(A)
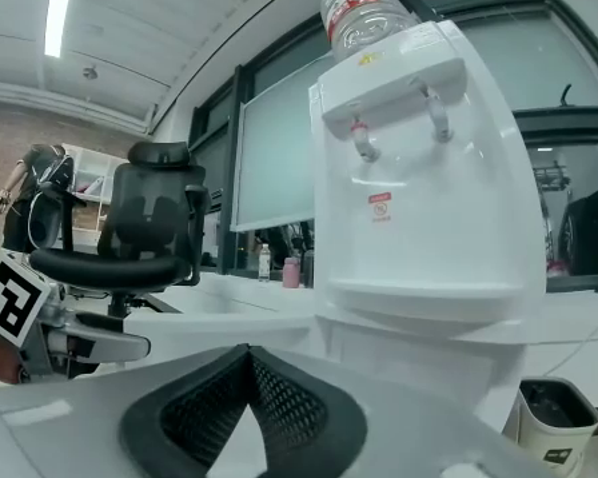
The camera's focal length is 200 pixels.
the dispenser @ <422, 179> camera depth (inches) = 10
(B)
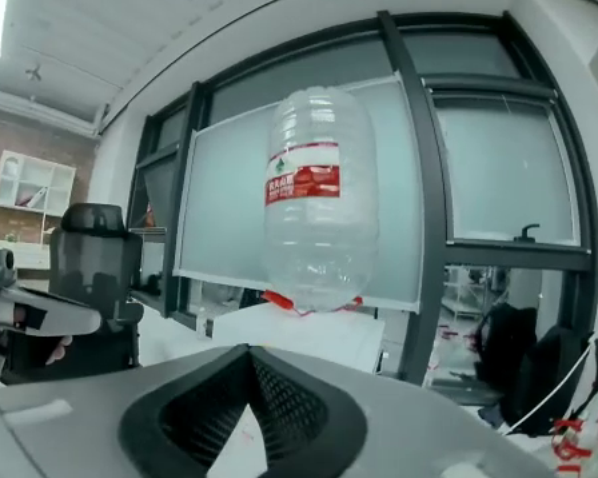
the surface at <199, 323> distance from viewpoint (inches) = 41
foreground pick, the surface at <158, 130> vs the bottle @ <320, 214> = bottle @ <320, 214>
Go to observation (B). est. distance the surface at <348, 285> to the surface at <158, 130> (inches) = 104
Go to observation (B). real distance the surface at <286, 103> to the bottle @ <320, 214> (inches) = 10
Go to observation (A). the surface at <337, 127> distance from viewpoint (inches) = 13
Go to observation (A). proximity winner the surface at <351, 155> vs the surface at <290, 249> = surface at <351, 155>
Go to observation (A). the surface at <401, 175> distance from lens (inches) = 11
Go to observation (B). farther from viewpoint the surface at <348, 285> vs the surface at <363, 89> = surface at <363, 89>
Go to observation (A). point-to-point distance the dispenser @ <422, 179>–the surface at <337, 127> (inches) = 7
